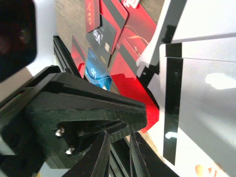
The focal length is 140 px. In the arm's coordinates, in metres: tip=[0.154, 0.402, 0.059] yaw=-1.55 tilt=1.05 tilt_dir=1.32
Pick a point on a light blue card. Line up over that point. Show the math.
Light blue card: pixel (96, 70)
Spot straight below the gripper: (165, 125)
Gap right in the picture ≈ -0.134 m
Gap up in the picture ≈ 0.036 m
Picture right, in the arm's axes = (cos(yaw), sin(yaw)) = (cos(-1.55), sin(-1.55)) = (0.021, -1.000)
Picture up, in the arm's axes = (-sin(yaw), cos(yaw)) = (1.000, 0.021)
Move = gap right · picture right + gap up · picture up = -0.134 · (0.021, -1.000) + 0.036 · (1.000, 0.021) = (0.033, 0.135) m
New position = tip + move = (0.154, 0.402) + (0.033, 0.135) = (0.187, 0.537) m
Length of the move = √(0.033² + 0.135²) = 0.139 m
Lined up before moving (within 0.02 m)? 0.139 ≥ 0.02, so no
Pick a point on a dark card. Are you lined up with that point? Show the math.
Dark card: pixel (103, 33)
Spot straight below the gripper: (165, 125)
Gap right in the picture ≈ -0.103 m
Gap up in the picture ≈ 0.085 m
Picture right, in the arm's axes = (cos(yaw), sin(yaw)) = (cos(-1.55), sin(-1.55)) = (0.021, -1.000)
Picture up, in the arm's axes = (-sin(yaw), cos(yaw)) = (1.000, 0.021)
Move = gap right · picture right + gap up · picture up = -0.103 · (0.021, -1.000) + 0.085 · (1.000, 0.021) = (0.083, 0.105) m
New position = tip + move = (0.154, 0.402) + (0.083, 0.105) = (0.237, 0.507) m
Length of the move = √(0.083² + 0.105²) = 0.134 m
Lined up (within 0.02 m)? 0.134 ≥ 0.02, so no
